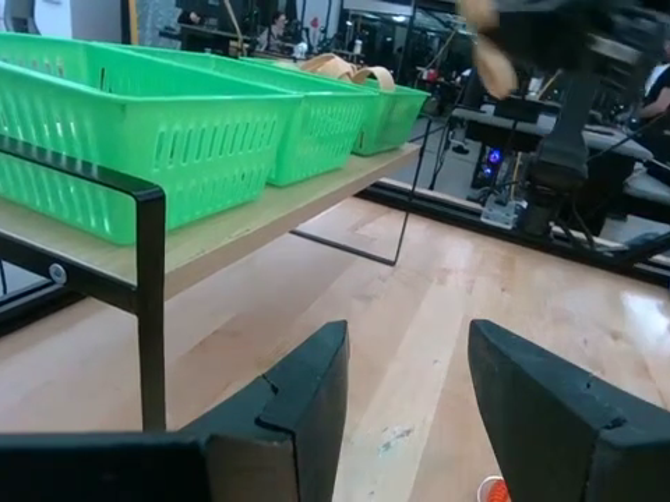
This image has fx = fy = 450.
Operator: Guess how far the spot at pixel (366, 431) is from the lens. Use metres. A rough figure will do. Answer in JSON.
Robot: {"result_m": 0.29}
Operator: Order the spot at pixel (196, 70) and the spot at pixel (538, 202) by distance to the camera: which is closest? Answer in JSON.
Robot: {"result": "spot at pixel (196, 70)"}
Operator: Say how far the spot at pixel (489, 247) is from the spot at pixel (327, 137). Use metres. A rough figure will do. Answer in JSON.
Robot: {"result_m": 0.42}
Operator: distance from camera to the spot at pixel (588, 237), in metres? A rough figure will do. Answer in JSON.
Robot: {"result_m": 0.67}
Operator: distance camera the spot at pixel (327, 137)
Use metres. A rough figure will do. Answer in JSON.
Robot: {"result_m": 0.28}
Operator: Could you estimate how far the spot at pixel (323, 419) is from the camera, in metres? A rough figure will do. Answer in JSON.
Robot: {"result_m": 0.07}
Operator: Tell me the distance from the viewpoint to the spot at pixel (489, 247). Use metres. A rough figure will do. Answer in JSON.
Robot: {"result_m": 0.63}
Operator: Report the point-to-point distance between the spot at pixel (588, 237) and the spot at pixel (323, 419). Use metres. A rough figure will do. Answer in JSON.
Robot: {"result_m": 0.71}
